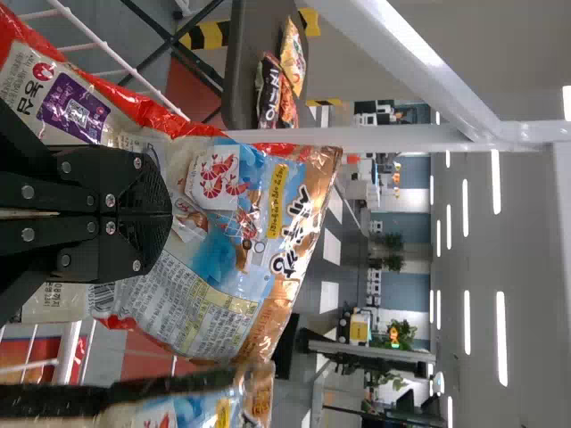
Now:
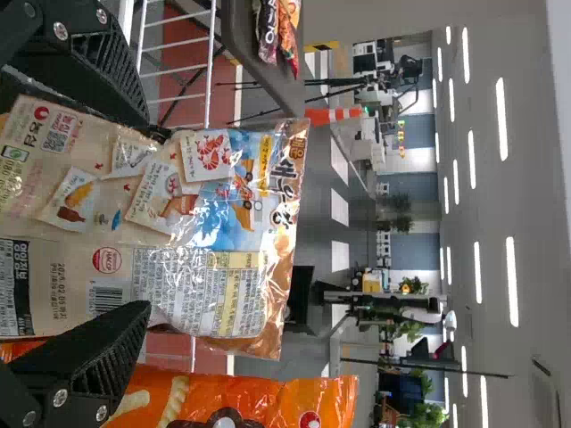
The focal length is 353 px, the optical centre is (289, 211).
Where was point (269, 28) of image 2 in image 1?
[270, 107]
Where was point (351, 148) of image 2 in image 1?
[346, 187]
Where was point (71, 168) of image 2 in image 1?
out of view
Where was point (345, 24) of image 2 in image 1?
[348, 84]
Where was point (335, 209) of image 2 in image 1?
[328, 249]
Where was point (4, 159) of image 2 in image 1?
out of view
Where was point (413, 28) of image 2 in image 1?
[414, 94]
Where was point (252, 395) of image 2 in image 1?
out of view
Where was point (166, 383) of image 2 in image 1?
out of view
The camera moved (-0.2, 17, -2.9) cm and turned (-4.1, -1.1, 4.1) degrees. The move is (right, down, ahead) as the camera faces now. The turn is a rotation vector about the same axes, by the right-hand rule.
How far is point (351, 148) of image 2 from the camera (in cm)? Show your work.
Match in image 1: (346, 187)
Lens distortion: small
With the camera's turn undone = (346, 187) rotated by (4.1, 1.1, -4.1) degrees = (351, 157)
Disparity in y = 157 - 148 = 9 px, too small to triangulate
Estimated depth ≈ 670.8 cm
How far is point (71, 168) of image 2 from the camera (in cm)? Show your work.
Match in image 1: out of view, so can't triangulate
Estimated depth ≈ 20.8 cm
